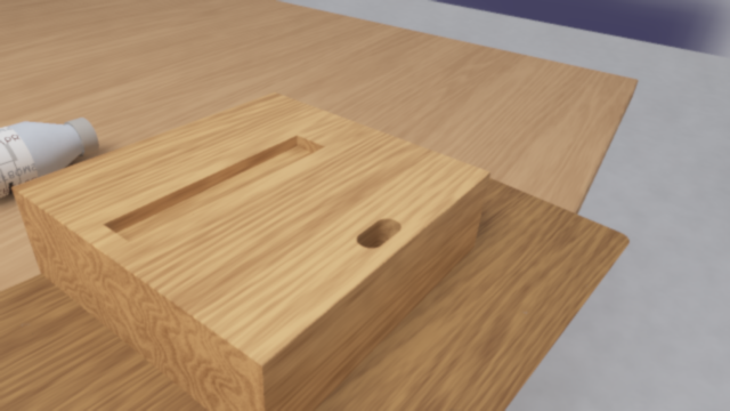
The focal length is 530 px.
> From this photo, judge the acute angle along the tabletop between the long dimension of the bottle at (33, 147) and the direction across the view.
53°
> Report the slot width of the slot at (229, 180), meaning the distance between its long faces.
2.7 centimetres
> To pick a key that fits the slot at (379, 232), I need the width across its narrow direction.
1.5 centimetres
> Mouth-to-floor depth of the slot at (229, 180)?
0.9 centimetres
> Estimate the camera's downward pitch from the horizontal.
33°
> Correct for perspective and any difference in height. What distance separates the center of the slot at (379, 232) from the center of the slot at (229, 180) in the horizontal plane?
10.3 centimetres
